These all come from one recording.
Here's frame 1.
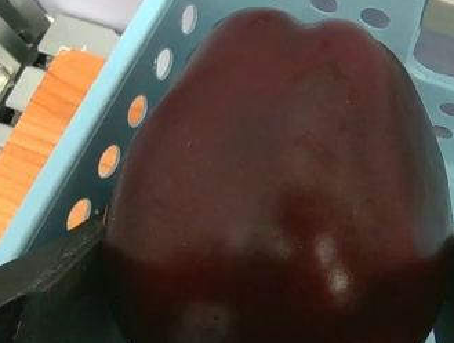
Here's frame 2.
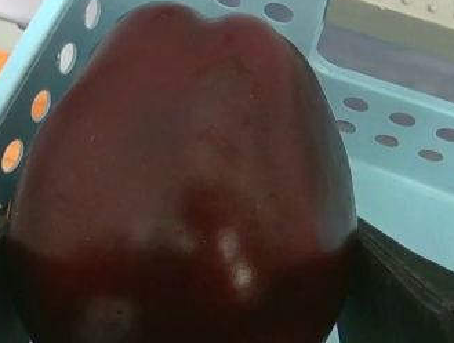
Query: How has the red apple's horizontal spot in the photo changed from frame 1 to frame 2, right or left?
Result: Left.
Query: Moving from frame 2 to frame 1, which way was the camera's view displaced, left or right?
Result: Left.
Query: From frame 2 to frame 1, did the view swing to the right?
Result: No.
